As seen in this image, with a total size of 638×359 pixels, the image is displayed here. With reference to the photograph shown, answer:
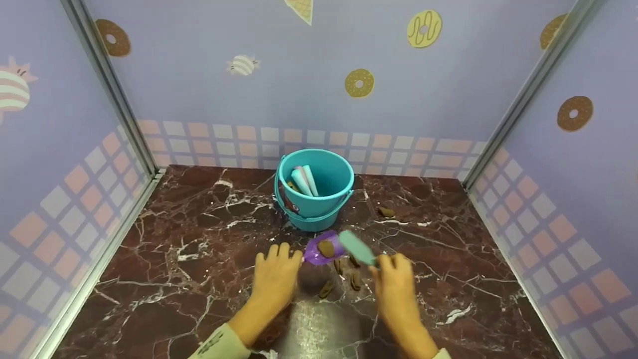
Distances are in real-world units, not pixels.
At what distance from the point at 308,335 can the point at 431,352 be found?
27.2 cm

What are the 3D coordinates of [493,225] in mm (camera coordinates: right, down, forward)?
(612, 144, 929)

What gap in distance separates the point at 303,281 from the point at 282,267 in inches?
7.46

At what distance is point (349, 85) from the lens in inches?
30.75

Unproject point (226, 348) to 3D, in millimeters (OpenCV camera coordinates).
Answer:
(-152, 262, 417)

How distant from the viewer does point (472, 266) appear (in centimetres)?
76.1

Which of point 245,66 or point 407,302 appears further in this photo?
point 245,66

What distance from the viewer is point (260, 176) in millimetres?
951

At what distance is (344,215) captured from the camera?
85.7 cm

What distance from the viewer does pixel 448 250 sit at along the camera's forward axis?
796 mm

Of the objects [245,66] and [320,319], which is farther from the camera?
[245,66]

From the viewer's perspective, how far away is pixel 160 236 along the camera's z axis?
2.414 feet

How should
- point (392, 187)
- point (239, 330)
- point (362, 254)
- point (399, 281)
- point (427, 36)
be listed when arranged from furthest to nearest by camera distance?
point (392, 187) > point (427, 36) > point (362, 254) > point (399, 281) > point (239, 330)

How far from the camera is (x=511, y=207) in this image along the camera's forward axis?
2.793 ft

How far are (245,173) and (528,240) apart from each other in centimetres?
93.8

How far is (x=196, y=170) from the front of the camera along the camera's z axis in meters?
0.943

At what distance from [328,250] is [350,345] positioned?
0.211 metres

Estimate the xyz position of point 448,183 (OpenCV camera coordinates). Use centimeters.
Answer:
(49.9, -0.6, 102.3)

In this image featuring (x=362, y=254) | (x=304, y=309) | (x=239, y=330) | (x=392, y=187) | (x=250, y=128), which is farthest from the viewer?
(x=392, y=187)

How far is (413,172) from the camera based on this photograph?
102.2 centimetres

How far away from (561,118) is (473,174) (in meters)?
0.351

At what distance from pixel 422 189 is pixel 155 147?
0.972m

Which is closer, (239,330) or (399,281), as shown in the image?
(239,330)
